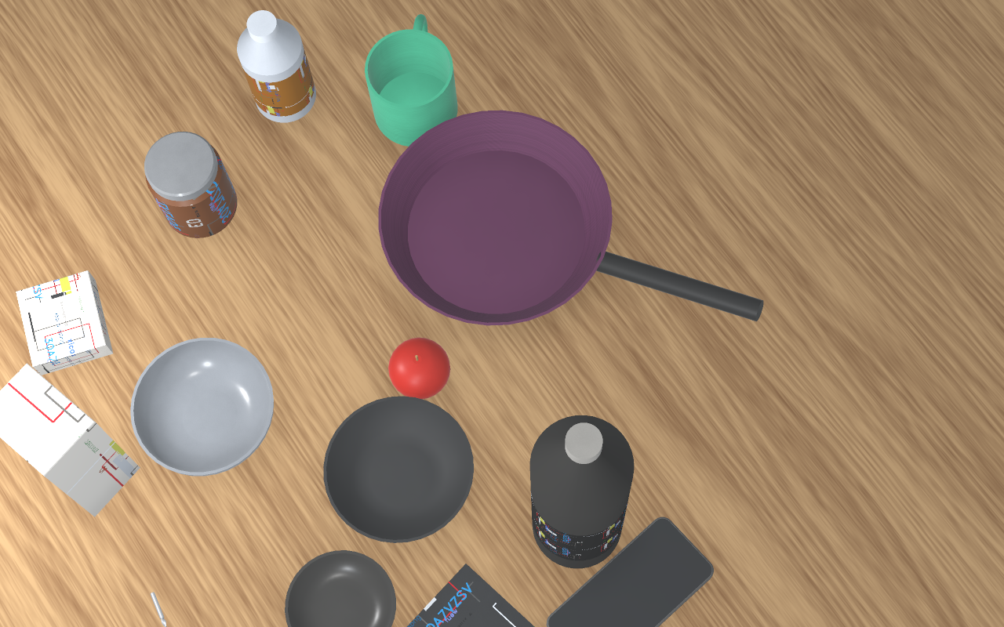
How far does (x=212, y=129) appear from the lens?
1705 millimetres

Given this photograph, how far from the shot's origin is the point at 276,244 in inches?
65.24

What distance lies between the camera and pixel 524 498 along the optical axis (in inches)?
61.31

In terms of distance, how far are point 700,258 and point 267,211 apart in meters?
0.458

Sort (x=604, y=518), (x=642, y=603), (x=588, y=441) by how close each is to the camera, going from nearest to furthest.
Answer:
(x=588, y=441)
(x=604, y=518)
(x=642, y=603)

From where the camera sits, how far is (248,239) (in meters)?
1.660

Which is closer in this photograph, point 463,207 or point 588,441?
point 588,441

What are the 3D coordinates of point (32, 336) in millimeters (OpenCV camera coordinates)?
(-476, 23, 1597)

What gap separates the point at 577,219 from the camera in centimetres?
165.3

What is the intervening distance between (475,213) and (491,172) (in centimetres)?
5.0

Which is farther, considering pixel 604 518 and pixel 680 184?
pixel 680 184

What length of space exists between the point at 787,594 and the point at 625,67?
1.940 feet

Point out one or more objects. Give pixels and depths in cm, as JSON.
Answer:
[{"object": "pan", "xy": [511, 223], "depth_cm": 165.3}]

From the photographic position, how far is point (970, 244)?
5.367 ft

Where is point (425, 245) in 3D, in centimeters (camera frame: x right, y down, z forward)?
(-8.0, -7.1, 164.7)

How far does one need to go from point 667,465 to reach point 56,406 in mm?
588

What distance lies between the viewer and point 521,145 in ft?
5.492

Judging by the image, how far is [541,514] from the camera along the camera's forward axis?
1.383 metres
